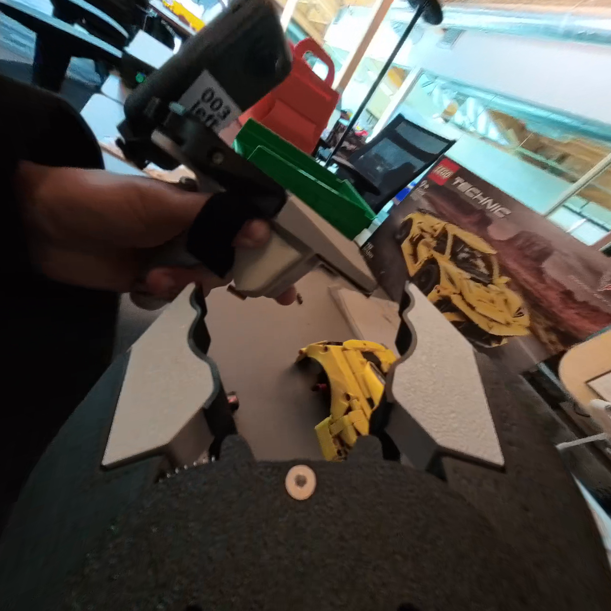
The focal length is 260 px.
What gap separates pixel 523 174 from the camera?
341.9 centimetres

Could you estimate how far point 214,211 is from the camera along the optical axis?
0.128 m

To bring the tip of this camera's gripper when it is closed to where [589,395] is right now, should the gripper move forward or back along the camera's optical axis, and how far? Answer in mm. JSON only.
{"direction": "forward", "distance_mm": 171}

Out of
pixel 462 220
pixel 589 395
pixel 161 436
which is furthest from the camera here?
pixel 462 220

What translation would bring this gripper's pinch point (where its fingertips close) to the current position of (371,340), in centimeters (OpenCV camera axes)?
(9.8, 6.6, 22.8)

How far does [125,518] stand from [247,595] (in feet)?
0.081

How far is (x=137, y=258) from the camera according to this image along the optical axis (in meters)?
0.164

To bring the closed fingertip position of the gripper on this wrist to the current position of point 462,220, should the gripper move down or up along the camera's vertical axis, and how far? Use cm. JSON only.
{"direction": "up", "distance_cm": 14.2}

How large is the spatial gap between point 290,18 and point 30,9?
20.014 feet

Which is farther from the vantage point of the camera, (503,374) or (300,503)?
(503,374)

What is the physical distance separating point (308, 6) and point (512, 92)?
13.196 ft

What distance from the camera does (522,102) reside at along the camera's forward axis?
3603mm

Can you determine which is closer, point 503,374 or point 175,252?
point 175,252

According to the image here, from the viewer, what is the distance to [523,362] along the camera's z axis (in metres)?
0.404

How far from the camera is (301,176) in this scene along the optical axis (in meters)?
0.450

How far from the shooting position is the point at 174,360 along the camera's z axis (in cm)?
8.2

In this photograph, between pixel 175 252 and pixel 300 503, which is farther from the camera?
pixel 175 252

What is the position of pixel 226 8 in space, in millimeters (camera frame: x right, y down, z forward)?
(-45, -168, 145)

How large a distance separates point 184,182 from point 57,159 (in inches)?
3.49

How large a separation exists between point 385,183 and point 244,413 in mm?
1216

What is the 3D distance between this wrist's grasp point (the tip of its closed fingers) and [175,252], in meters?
0.082

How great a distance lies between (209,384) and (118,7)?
10.576 feet

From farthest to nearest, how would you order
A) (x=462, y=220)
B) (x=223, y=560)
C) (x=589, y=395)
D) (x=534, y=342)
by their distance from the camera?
(x=462, y=220), (x=534, y=342), (x=589, y=395), (x=223, y=560)

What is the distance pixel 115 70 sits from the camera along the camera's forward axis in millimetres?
597

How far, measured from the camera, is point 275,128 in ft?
2.898

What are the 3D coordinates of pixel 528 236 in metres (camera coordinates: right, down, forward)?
(0.355, -0.110, 0.408)

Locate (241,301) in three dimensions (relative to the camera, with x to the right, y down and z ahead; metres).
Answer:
(-0.073, -0.005, 0.290)
